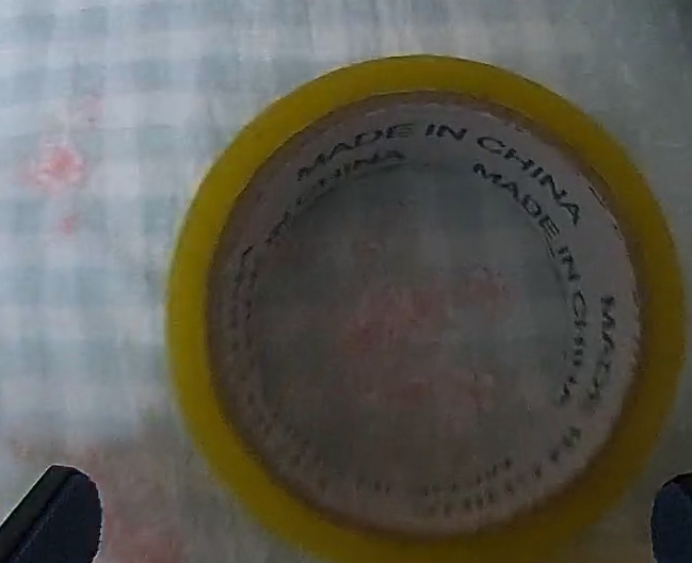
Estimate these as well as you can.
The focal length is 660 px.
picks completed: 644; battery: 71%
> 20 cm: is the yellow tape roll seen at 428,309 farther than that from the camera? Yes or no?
No
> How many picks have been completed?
644 picks have been completed.
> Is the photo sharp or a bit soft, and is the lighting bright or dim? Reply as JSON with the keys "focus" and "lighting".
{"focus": "a bit soft", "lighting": "dim"}
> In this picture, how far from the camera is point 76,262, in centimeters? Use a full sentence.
The distance from the camera to point 76,262 is 14.8 cm.
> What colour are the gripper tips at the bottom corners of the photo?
Dark, nearly black.
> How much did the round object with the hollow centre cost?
Can't tell from the photo.
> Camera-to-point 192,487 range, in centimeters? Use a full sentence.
The z-distance from the camera to point 192,487 is 14.1 cm.
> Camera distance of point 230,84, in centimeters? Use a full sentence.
The z-distance from the camera to point 230,84 is 15.2 cm.
